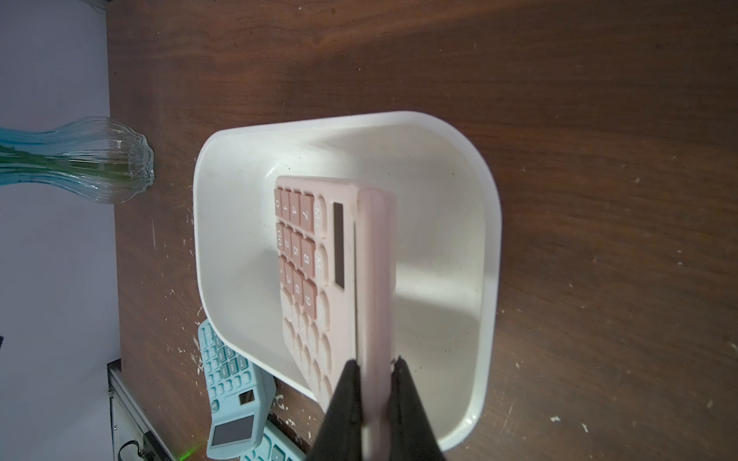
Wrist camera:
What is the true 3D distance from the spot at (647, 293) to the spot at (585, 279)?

25 millimetres

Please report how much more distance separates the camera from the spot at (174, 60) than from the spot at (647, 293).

217 millimetres

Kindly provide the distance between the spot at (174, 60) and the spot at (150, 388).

538 millimetres

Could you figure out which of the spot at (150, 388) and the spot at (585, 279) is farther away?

the spot at (150, 388)

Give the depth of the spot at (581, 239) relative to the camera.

150 millimetres

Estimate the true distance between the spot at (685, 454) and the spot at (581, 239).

109 millimetres

